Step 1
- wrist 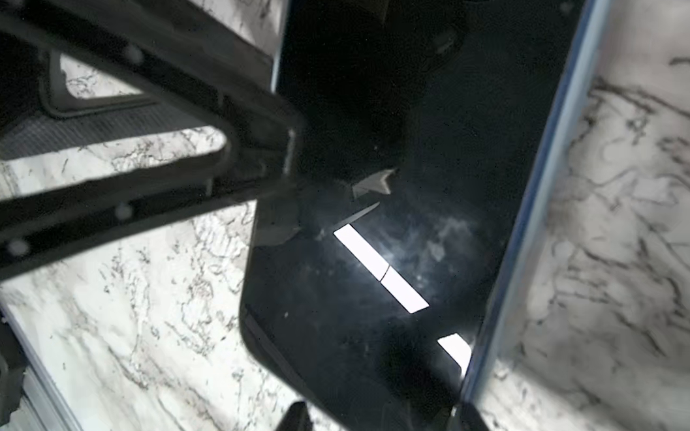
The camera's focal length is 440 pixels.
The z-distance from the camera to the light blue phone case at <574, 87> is 3 in.
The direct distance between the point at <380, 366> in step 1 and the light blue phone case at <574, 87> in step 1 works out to 3 in.
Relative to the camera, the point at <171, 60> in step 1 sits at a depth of 3 in.
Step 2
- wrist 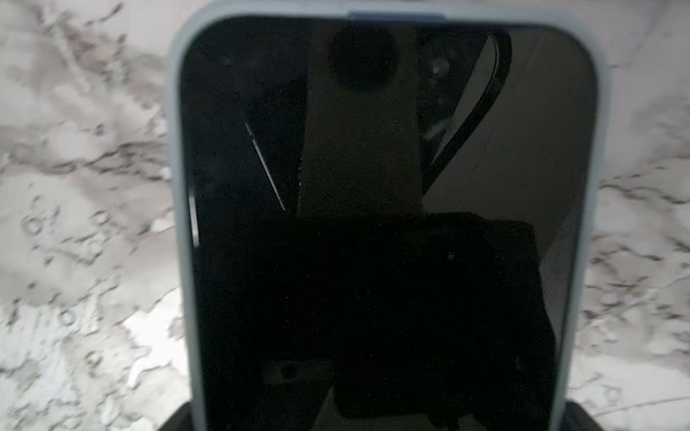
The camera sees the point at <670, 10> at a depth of 5 in.
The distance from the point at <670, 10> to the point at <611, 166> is 2 in.
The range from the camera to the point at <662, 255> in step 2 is 6 in.
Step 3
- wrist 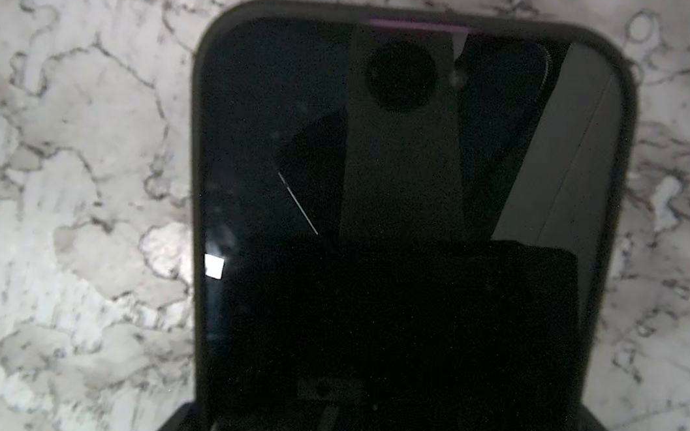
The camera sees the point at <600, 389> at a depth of 4 in.
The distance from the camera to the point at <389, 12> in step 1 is 4 in.
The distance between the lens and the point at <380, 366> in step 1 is 5 in.
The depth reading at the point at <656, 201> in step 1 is 3 in.
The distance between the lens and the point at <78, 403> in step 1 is 11 in.
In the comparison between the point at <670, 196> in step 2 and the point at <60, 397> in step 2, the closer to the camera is the point at <670, 196> in step 2.
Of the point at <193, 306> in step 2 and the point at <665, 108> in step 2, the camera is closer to the point at <193, 306> in step 2.
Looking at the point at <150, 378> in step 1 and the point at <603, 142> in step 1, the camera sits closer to the point at <603, 142> in step 1.
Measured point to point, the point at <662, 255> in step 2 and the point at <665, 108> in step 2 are 2 in apart.
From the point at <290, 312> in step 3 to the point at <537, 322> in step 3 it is 2 in.
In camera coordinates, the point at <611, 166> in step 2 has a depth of 6 in.
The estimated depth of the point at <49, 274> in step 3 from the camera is 4 in.
